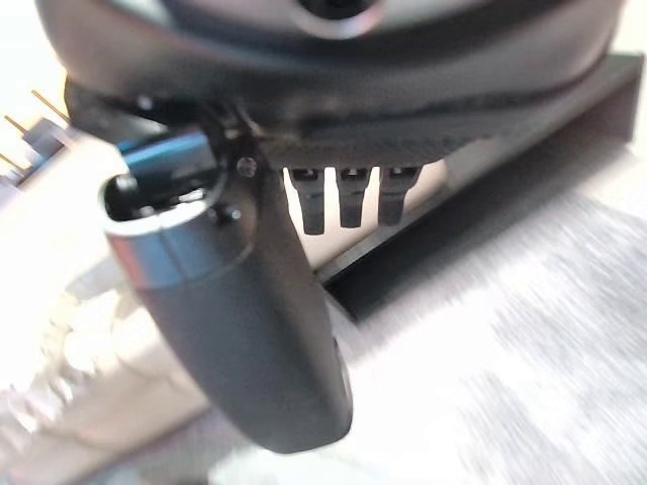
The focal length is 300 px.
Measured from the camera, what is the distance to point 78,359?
20.56 inches

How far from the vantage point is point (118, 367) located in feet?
1.76

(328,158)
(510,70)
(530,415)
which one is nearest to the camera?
(510,70)

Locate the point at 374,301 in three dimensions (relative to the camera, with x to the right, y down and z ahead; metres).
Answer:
(0.121, 0.113, 0.692)

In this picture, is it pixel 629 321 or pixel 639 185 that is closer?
pixel 629 321

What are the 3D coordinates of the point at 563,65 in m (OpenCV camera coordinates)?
(0.041, -0.031, 0.051)

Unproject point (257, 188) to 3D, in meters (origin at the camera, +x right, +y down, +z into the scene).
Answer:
(-0.013, -0.013, 0.061)

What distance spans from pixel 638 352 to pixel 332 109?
61.1cm

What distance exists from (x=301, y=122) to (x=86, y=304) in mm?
728

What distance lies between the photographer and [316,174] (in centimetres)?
10.6

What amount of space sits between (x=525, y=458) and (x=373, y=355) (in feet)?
0.95

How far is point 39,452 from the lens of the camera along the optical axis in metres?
0.60

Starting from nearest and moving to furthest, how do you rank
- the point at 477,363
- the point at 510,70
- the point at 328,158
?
the point at 510,70 < the point at 328,158 < the point at 477,363

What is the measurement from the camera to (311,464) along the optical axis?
1.901 ft

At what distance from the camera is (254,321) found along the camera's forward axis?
0.06m

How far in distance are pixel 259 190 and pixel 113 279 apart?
0.56m

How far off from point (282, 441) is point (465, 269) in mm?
651

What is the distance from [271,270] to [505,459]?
55.3 centimetres

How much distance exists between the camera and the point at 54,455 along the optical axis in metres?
0.62

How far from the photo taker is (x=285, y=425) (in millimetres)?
78

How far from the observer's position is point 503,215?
0.65 m

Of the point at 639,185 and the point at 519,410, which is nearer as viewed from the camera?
the point at 519,410

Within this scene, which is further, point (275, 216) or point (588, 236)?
point (588, 236)
